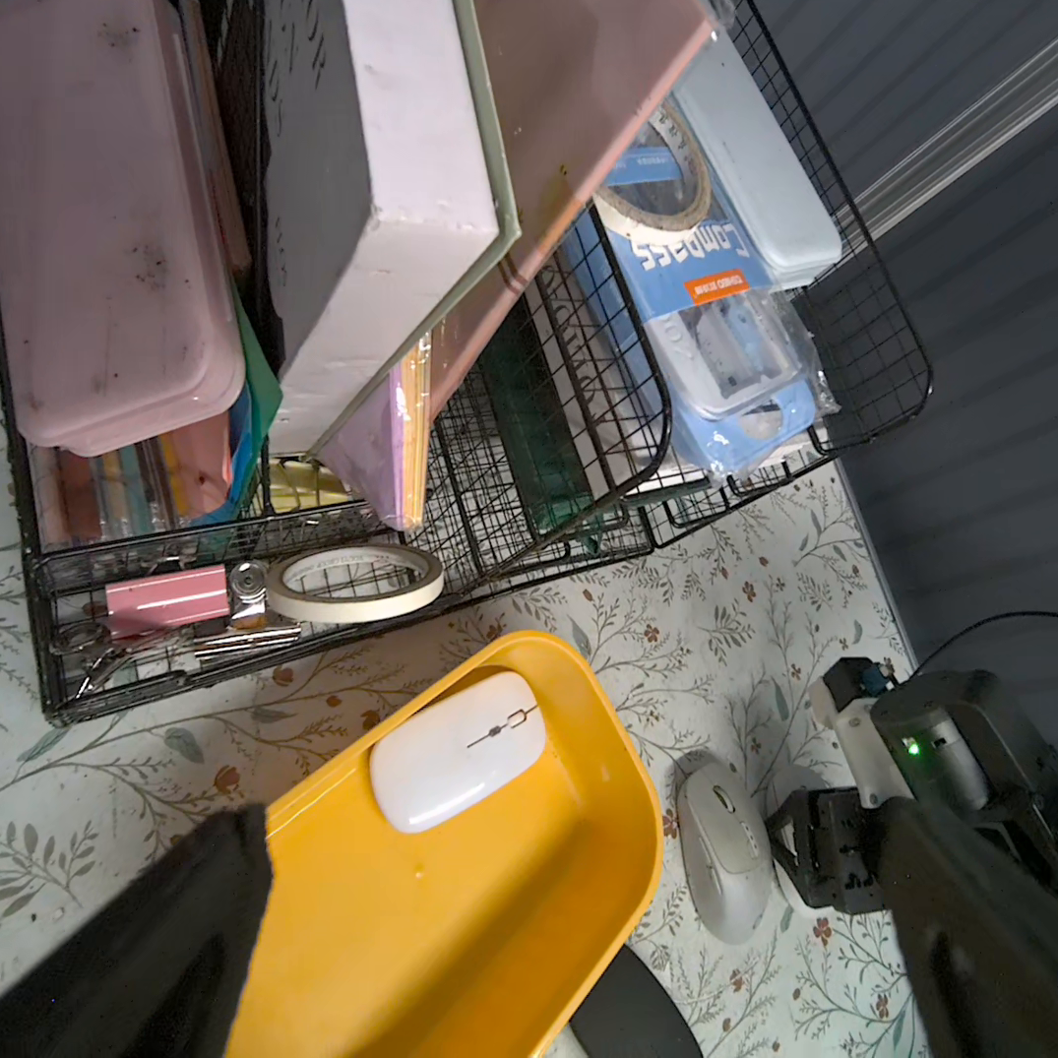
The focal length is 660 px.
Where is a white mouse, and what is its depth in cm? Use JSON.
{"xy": [473, 740], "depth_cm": 38.0}
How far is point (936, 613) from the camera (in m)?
0.730
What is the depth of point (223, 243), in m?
0.285
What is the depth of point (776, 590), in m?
0.609
